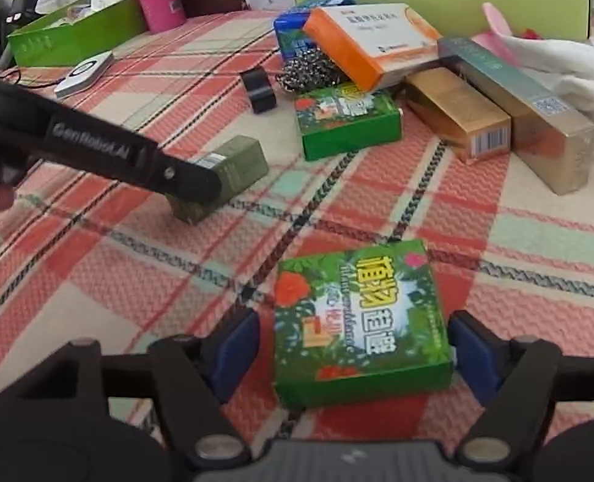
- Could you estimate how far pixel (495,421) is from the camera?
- Measured from the camera, pixel (495,421) is 63 millimeters away.
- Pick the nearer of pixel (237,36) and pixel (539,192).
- Comparing pixel (237,36) and pixel (539,192), the smaller distance from the camera belongs to pixel (539,192).
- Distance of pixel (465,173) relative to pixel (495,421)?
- In the real scene, pixel (495,421) and pixel (465,173) are separated by 193 millimeters, point to point.
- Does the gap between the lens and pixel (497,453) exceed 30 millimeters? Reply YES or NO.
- YES
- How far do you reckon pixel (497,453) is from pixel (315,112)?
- Taking depth into account, pixel (497,453) and pixel (315,112) are 252 millimeters apart.
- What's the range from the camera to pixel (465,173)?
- The z-distance from the camera to pixel (465,173) is 234 millimeters.
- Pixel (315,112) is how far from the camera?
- The range from the camera to pixel (315,112) is 280 millimeters.
